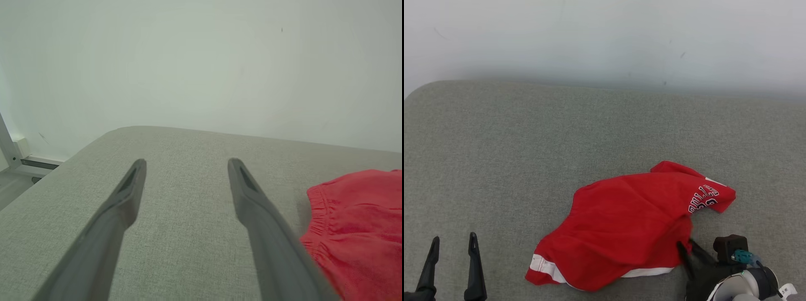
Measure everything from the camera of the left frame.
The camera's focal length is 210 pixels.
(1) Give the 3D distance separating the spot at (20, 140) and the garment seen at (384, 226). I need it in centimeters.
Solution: Roughly 115.3 centimeters.
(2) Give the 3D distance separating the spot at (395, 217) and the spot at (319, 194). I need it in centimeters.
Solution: Roughly 7.4 centimeters.
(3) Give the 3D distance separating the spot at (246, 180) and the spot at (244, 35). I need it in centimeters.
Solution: Roughly 58.1 centimeters.
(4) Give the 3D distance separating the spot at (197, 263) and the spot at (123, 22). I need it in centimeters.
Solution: Roughly 66.8 centimeters.
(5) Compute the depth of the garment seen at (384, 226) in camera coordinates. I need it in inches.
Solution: Roughly 8.2 inches.
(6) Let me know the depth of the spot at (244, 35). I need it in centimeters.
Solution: Roughly 56.8 centimeters.
